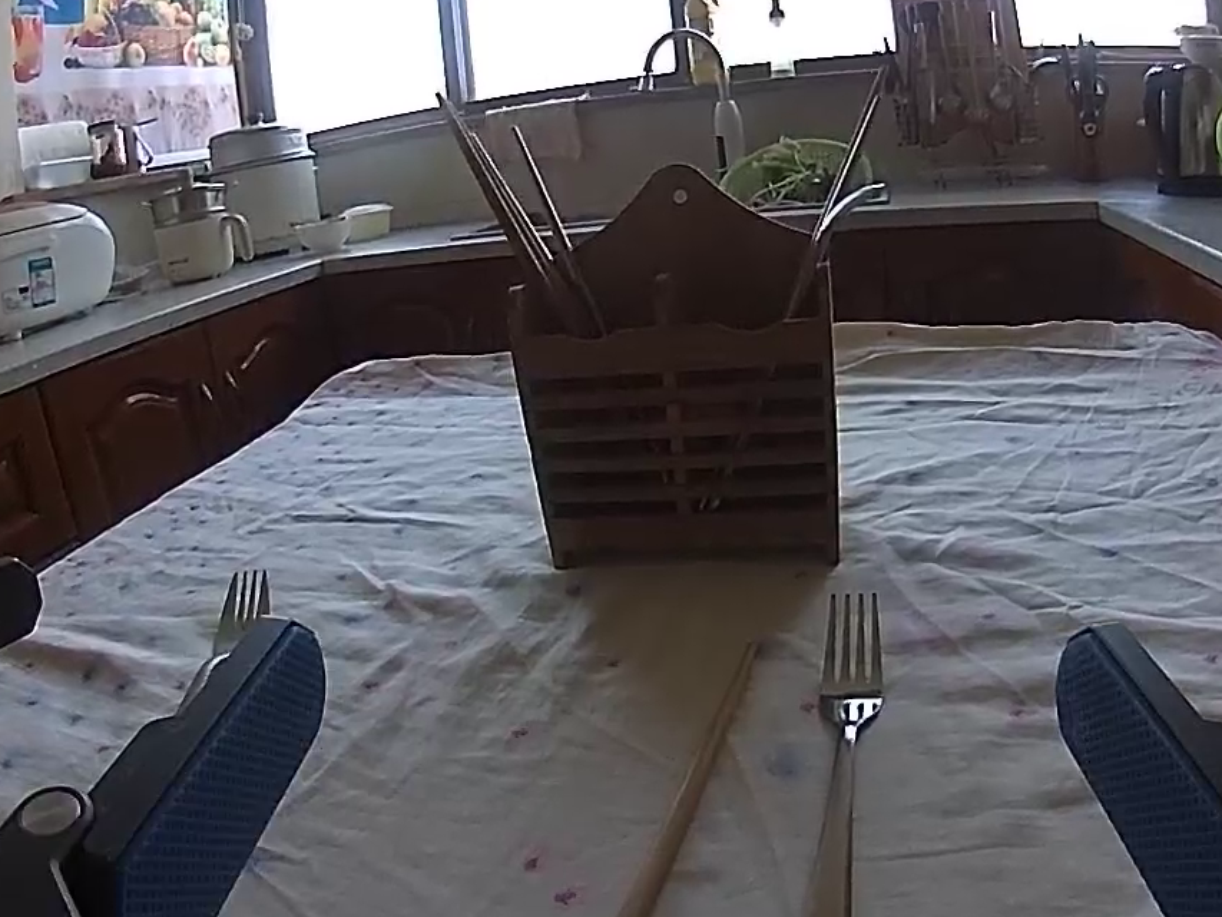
- If you slide a sheet of paper down over the printed photo from its top edge, which of the wooden caddy located at (682, 426) or the forks located at (840, 798) gets hidden first?
1. the forks
2. the wooden caddy
- 2
- Suppose the wooden caddy located at (682, 426) and the forks located at (840, 798) were shifted, keeping their distances from the camera, so it looked straight through both. Which would be at the back, the forks located at (840, 798) or the wooden caddy located at (682, 426)?
1. the wooden caddy
2. the forks
- 1
- A curtain is lowered over the photo from its top edge. Which of the forks located at (840, 798) or the wooden caddy located at (682, 426) gets covered first?
1. the wooden caddy
2. the forks
- 1
